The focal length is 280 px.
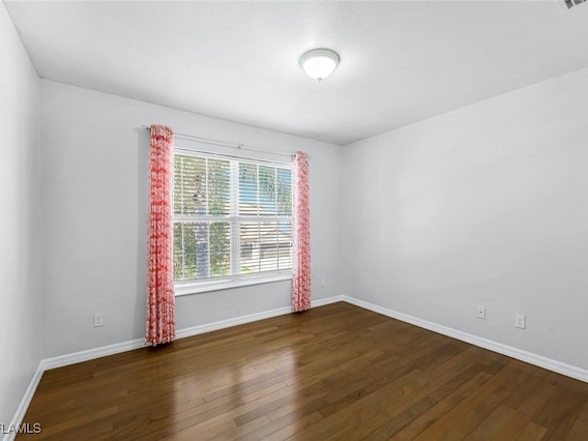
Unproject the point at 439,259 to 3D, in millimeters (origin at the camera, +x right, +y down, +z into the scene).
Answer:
(1731, 461, 3321)

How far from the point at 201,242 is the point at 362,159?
2635 mm

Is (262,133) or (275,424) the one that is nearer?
(275,424)

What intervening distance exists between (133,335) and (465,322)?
3.53 m

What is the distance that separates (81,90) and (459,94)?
3.66 metres

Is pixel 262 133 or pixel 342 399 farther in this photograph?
pixel 262 133

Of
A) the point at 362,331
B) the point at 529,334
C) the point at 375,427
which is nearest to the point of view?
the point at 375,427

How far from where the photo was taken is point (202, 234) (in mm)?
3431

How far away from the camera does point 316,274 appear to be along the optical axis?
172 inches

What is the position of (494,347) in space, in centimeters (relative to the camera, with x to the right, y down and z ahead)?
(202, 128, 280)

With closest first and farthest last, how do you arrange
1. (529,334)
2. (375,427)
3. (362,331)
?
(375,427)
(529,334)
(362,331)

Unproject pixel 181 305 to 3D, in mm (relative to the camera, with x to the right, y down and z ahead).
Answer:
(-1253, 955, 3202)

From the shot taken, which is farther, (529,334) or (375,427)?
(529,334)

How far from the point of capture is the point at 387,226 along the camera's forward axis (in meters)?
3.95

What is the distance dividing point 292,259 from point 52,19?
331cm

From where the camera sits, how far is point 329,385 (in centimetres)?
225

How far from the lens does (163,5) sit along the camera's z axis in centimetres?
169

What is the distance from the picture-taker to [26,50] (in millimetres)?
2153

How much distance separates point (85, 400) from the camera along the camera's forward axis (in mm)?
2102

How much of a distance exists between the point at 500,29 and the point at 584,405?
8.78ft

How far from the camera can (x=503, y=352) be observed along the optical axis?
2.73 m

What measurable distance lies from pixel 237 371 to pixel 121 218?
187cm

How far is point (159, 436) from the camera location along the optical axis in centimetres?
173
